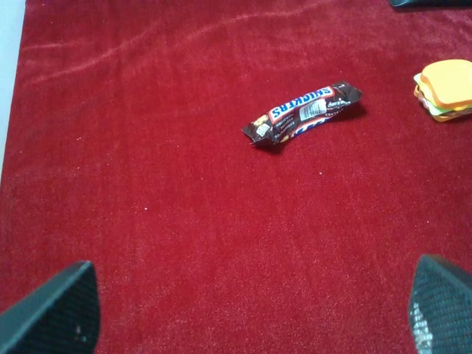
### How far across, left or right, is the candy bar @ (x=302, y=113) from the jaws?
6.1 centimeters to the right

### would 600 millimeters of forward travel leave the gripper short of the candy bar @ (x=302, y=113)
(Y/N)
N

